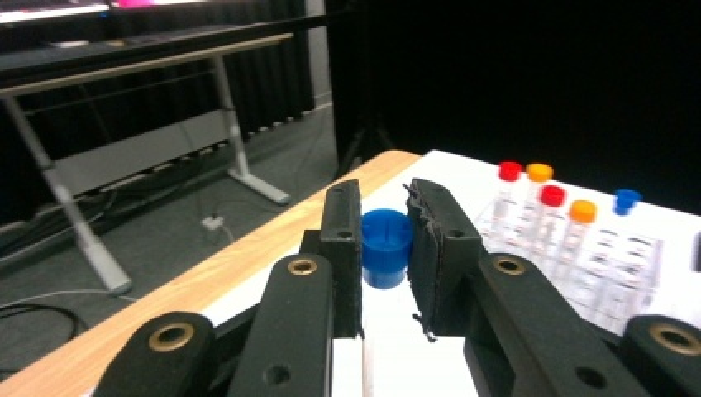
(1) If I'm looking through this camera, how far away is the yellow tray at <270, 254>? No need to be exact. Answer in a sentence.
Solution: I can't answer that: there isn't a yellow tray in the photo.
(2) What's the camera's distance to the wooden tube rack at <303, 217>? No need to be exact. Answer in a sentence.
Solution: This image doesn't seem to have a wooden tube rack in it.
